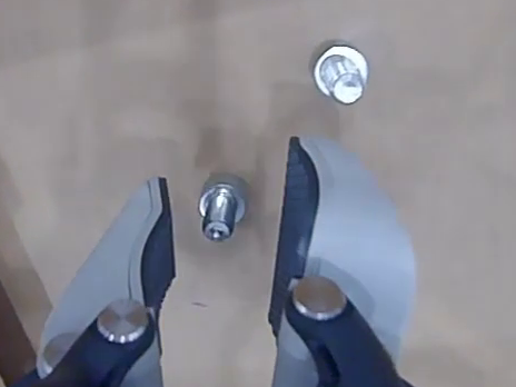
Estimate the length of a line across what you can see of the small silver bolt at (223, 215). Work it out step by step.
Real span ≈ 1.8 cm
Endpoints: (223, 174), (223, 241)
Span in the image = 241 − 174 = 67 px
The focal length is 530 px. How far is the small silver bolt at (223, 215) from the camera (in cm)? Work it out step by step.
Depth = focal length × real span ÷ span in the image = 530 × 1.8 ÷ 67 = 14.2 cm
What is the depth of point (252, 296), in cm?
15.6
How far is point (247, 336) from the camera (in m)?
0.162
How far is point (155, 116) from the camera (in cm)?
13.6
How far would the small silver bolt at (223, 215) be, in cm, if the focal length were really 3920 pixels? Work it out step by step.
Depth = focal length × real span ÷ span in the image = 3920 × 1.8 ÷ 67 = 105.3 cm
